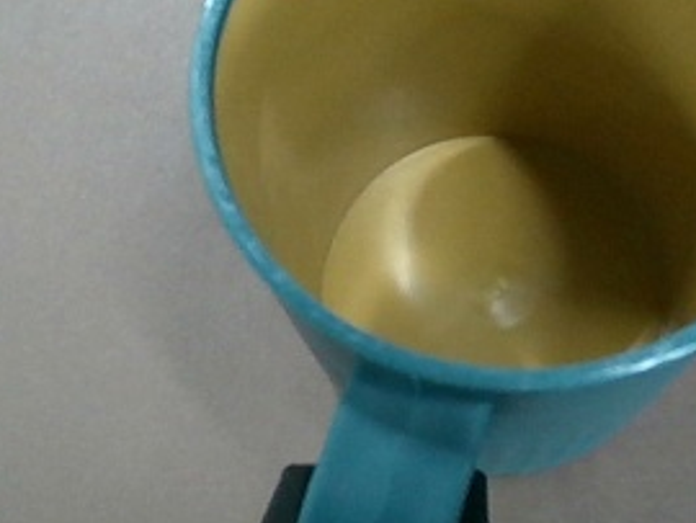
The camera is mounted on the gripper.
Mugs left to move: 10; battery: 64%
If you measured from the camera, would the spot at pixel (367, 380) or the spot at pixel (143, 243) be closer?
spot at pixel (367, 380)
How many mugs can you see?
One
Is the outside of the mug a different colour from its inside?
Yes, the outside is blue and the inside is yellowish.
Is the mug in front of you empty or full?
Empty
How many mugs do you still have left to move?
10 mugs
